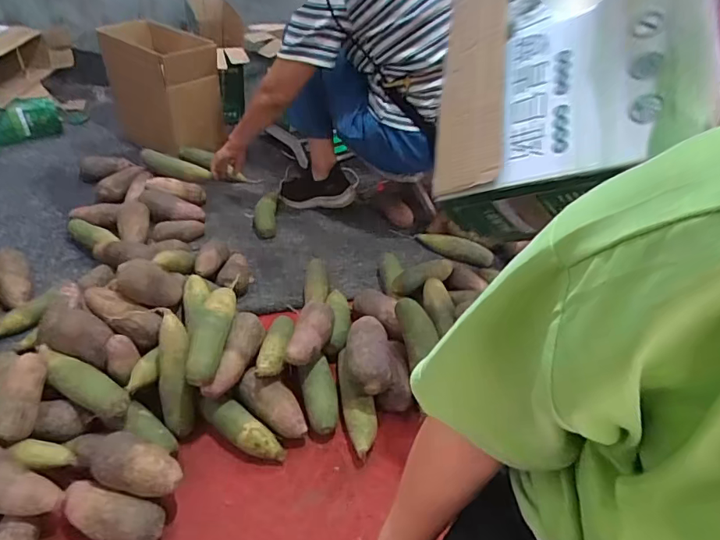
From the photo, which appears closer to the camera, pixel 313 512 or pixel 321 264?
pixel 313 512

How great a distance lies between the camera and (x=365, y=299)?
0.97 metres

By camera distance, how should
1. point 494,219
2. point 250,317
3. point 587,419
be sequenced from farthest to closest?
point 250,317 → point 494,219 → point 587,419

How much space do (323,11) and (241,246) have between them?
57.7 centimetres

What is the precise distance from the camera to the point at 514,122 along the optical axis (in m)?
0.52

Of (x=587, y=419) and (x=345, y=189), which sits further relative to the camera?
(x=345, y=189)

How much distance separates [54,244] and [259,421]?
2.461 ft

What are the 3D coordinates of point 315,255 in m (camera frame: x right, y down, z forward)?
(-0.113, -0.036, 1.158)

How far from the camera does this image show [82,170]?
1377mm

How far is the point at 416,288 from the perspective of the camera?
3.341ft

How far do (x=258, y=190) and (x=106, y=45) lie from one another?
661 mm

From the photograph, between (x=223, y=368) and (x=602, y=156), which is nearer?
(x=602, y=156)

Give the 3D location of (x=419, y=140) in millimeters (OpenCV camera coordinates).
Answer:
(135, -298, 1075)

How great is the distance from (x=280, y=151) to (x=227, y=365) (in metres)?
0.98

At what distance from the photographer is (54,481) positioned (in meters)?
0.66

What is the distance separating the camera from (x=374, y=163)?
1174mm

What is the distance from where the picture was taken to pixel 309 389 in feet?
2.66

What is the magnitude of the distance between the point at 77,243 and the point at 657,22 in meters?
1.22

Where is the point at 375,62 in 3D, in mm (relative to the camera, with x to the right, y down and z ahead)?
(33, -454, 1018)

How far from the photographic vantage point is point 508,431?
312mm

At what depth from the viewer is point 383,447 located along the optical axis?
30.79 inches

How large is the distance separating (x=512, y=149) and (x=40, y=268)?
3.455 ft

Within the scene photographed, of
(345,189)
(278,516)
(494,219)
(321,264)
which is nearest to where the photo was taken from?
(494,219)
